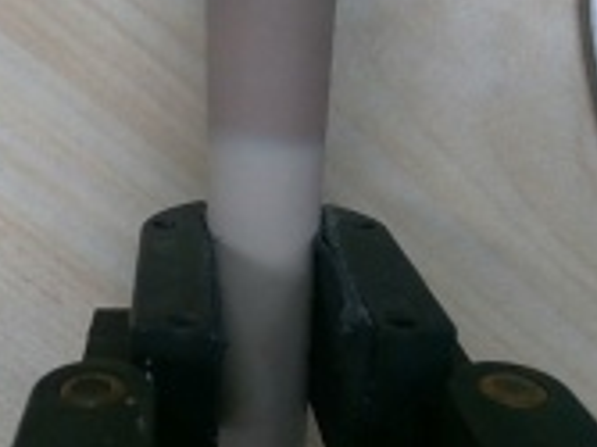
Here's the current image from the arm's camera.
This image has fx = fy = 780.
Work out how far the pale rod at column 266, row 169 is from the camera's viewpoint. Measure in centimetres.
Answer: 8.1
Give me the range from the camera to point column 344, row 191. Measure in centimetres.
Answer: 12.1
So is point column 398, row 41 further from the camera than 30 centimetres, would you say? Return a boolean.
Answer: false
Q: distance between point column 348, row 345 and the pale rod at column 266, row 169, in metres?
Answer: 0.020
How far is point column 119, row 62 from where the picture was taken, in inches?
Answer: 4.5
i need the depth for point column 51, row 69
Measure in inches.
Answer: 4.5
